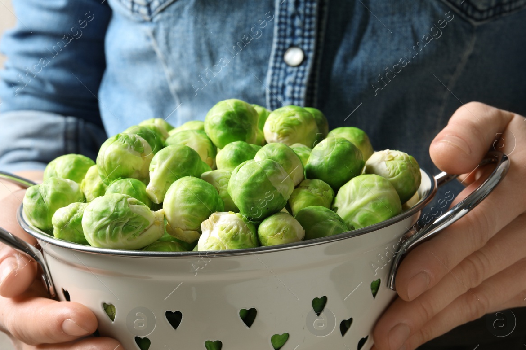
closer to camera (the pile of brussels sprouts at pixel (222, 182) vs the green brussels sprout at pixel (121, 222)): The green brussels sprout.
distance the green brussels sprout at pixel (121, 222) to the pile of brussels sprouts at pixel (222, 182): 71 mm.
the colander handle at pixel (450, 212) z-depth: 354 mm.
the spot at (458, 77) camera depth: 546 mm.
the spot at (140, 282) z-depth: 325 mm.
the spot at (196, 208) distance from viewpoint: 351 mm.
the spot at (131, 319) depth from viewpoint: 341 mm.
